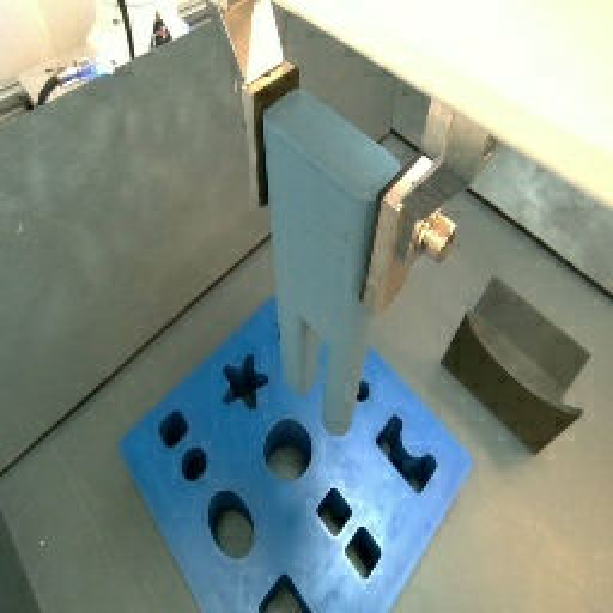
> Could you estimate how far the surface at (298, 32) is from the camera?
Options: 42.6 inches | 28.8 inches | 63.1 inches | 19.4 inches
19.4 inches
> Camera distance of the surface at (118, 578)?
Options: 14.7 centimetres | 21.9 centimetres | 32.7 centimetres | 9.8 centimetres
32.7 centimetres
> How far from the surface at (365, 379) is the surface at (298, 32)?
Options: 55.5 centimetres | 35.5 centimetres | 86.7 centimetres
35.5 centimetres
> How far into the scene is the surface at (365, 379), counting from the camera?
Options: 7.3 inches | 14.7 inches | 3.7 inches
14.7 inches
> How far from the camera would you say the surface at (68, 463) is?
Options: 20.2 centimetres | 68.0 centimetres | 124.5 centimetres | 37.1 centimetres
37.1 centimetres
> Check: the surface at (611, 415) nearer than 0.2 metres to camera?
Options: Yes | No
No
